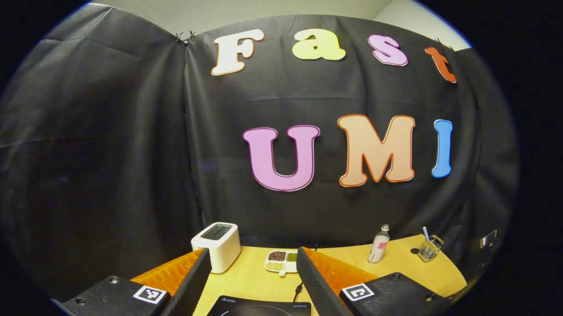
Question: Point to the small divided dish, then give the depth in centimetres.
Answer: column 281, row 260, 60 centimeters

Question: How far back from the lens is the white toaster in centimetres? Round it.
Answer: 54 centimeters

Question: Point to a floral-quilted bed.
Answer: no floral-quilted bed visible

